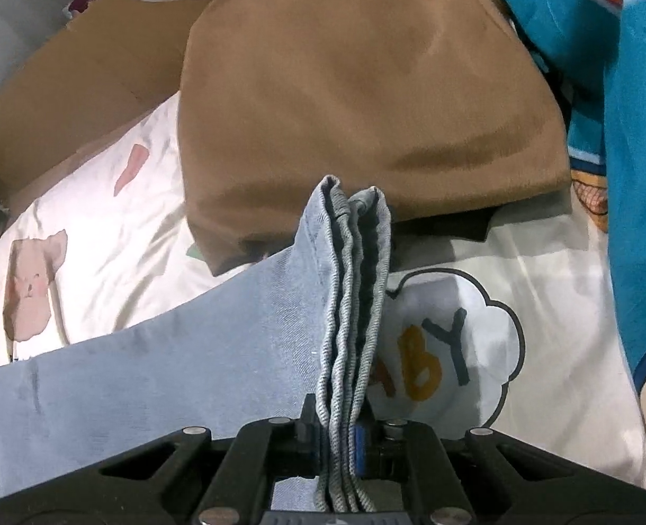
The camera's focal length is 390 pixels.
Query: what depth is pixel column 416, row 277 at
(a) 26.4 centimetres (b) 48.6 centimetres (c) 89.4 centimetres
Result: a
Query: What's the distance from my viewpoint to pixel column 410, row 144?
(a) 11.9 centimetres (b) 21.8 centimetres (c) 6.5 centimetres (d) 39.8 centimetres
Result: b
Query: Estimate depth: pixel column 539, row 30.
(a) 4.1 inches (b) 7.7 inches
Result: b
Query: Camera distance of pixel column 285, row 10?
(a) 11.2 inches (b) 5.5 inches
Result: a
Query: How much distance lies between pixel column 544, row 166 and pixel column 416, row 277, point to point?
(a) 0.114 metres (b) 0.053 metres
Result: a
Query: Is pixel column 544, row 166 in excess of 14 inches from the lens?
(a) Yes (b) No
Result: b
